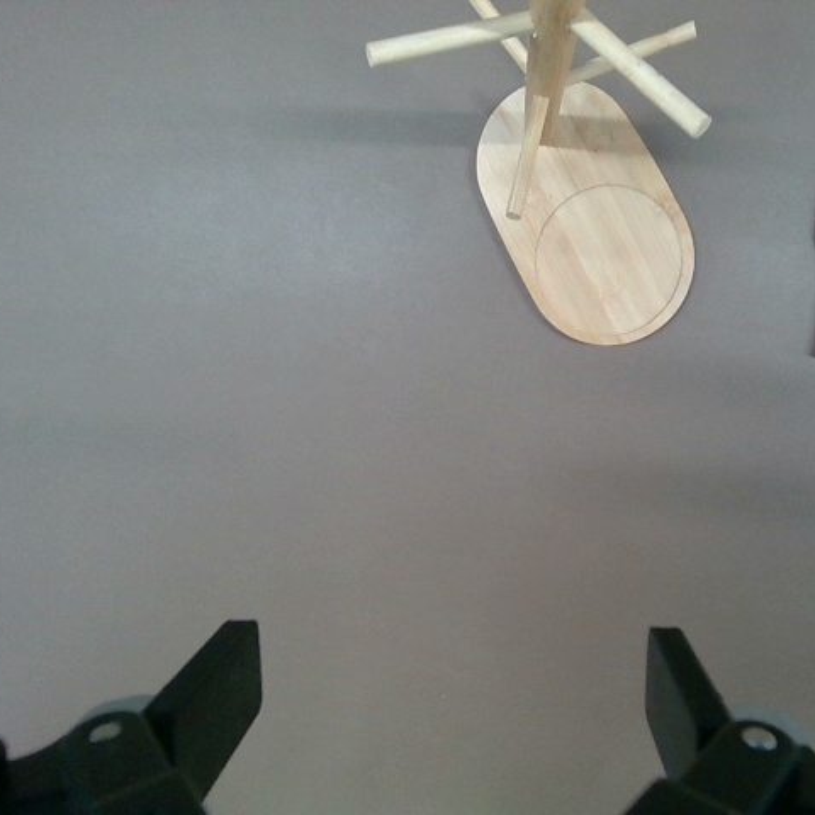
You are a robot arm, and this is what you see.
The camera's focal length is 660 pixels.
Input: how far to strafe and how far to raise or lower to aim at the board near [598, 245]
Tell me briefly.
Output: Move 9 cm right and 17 cm up to align with the board near [598, 245].
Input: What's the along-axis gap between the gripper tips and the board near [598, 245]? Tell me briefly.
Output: 38 cm in the pointing direction.
